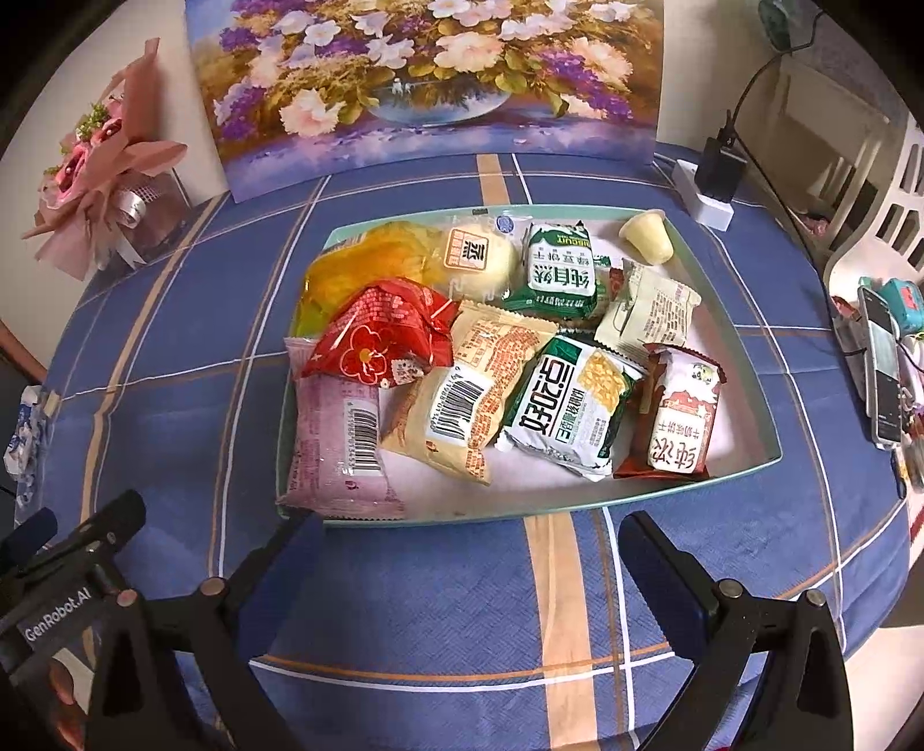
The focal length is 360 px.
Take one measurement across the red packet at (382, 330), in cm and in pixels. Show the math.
Actual size ≈ 5.4 cm
Edges: (375, 385), (390, 279)
Apparent size = √((390 − 375)² + (385 − 279)²) = 107 px
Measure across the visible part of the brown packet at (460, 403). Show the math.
Actual size ≈ 9.1 cm
Edges: (433, 466), (502, 310)
Apparent size = √((502 − 433)² + (466 − 310)²) = 171 px
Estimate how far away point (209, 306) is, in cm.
27.6
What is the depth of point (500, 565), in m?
0.169
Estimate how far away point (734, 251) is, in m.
0.270
